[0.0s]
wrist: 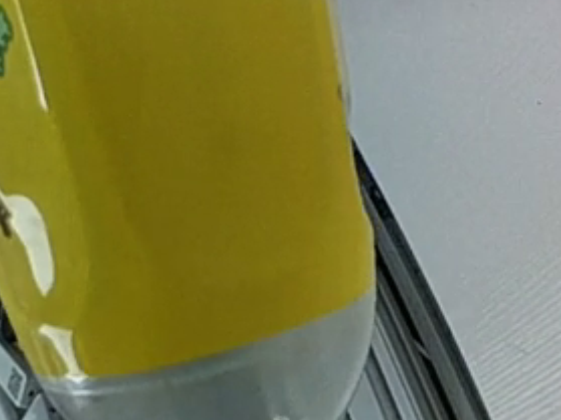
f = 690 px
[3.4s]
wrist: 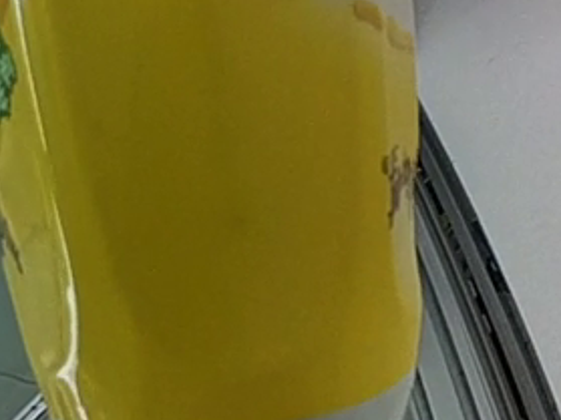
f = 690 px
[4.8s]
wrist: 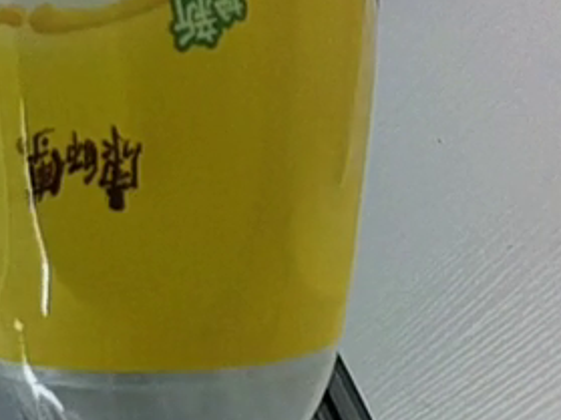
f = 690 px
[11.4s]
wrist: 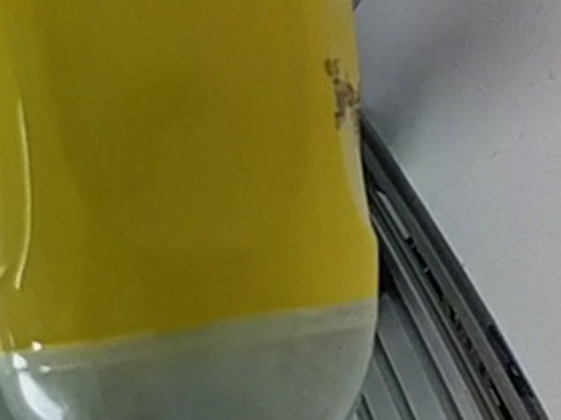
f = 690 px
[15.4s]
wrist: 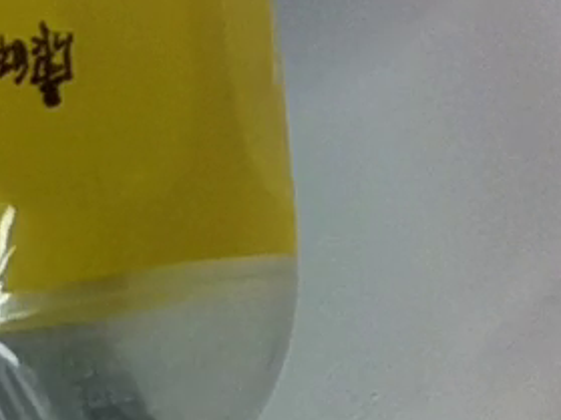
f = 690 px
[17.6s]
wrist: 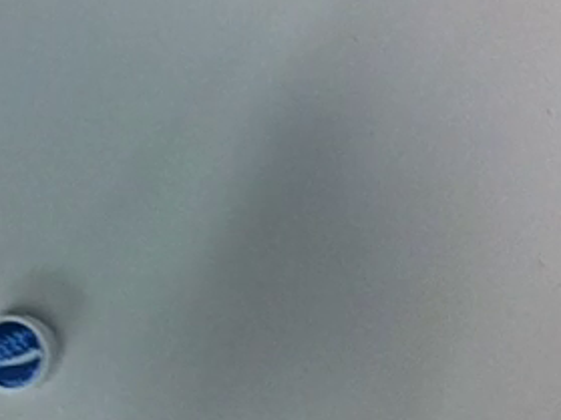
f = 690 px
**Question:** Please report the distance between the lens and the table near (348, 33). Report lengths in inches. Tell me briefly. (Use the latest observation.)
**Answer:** Close to 11 inches.

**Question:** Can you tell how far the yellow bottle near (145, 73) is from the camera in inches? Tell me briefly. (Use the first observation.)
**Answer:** About 3 inches.

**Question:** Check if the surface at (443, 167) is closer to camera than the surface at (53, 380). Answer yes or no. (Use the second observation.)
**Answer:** no

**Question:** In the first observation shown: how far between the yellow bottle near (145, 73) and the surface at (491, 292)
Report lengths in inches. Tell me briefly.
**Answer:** approx 12 inches

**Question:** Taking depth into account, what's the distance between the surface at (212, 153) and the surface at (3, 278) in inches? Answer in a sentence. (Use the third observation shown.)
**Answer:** It's about 1 inch.

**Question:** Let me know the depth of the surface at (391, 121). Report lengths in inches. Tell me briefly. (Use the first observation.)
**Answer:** Close to 16 inches.

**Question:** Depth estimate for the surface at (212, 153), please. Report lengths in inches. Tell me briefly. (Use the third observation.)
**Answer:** Depth: 3 inches.

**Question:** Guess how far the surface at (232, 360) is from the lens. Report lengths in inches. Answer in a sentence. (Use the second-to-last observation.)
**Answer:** The depth is 3 inches.

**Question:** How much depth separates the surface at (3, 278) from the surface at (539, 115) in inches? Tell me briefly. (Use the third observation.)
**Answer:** Roughly 9 inches farther from the camera.

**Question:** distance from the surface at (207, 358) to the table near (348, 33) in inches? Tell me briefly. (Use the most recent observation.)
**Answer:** Just about 6 inches.

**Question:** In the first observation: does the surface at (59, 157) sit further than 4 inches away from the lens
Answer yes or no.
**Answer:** no

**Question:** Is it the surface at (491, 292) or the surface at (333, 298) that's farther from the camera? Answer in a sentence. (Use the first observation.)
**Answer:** The farther one is the surface at (491, 292).

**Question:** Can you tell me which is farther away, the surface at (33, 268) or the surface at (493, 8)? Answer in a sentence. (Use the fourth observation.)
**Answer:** The surface at (493, 8) is the farther one.

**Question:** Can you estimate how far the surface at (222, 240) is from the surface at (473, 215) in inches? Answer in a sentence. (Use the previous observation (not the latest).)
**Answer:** I get 11 inches.

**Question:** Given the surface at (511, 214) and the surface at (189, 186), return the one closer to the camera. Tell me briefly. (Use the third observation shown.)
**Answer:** Looks like the surface at (189, 186).

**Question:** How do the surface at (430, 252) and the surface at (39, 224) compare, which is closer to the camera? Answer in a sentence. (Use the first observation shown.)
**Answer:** I'd say the surface at (39, 224).

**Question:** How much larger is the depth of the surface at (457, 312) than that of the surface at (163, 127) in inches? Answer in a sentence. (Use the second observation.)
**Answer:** My estimate is 13 inches.

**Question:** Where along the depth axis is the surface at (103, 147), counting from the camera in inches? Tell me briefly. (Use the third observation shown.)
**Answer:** Maybe 3 inches.

